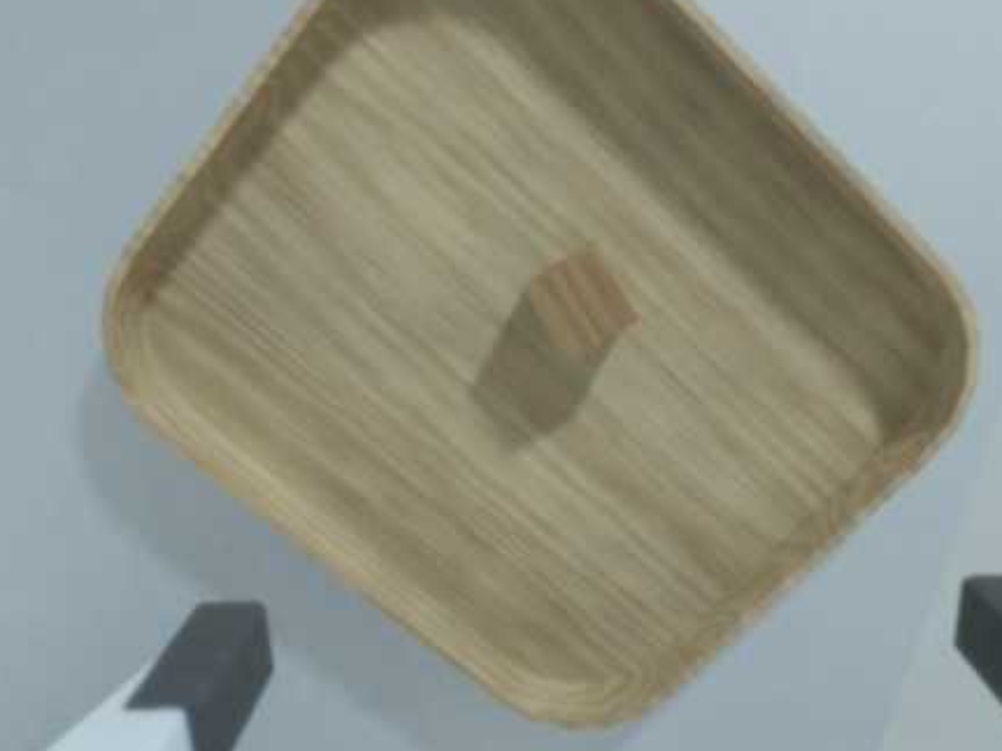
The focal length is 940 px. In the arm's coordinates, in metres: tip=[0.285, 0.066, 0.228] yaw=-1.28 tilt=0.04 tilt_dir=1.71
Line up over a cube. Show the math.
Cube: pixel (582, 301)
Going straight down, the gripper lands at: (594, 335)
Gap right in the image ≈ -0.003 m
Gap up in the image ≈ 0.014 m
Image right, in the arm's axes = (cos(yaw), sin(yaw)) = (cos(-1.28), sin(-1.28)) = (0.287, -0.958)
Image up, in the arm's axes = (-sin(yaw), cos(yaw)) = (0.958, 0.287)
Move = gap right * image right + gap up * image up = -0.003 * (0.287, -0.958) + 0.014 * (0.958, 0.287) = (0.013, 0.007) m
Target = tip + move = (0.285, 0.066) + (0.013, 0.007) = (0.298, 0.073) m
Length of the move = sqrt(0.013^2 + 0.007^2) = 0.015 m
Lined up before moving (within 0.02 m)? 0.015 < 0.02, so yes
